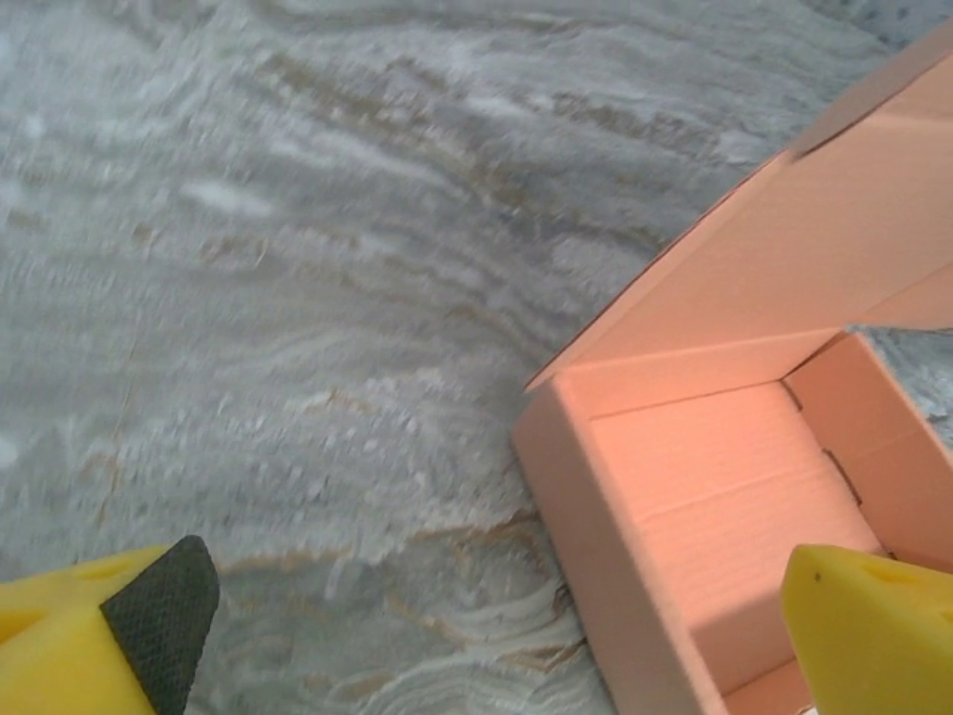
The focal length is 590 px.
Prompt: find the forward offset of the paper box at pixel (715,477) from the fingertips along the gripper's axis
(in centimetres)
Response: The paper box at pixel (715,477) is 11.8 cm ahead.

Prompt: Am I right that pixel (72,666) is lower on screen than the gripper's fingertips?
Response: Yes.

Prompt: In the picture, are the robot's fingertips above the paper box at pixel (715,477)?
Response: No.

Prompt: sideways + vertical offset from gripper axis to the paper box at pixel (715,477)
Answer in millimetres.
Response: In the gripper's own frame, pointing the fingers straight at the paper box at pixel (715,477) calls for a shift of 88 mm to the right and 69 mm down.

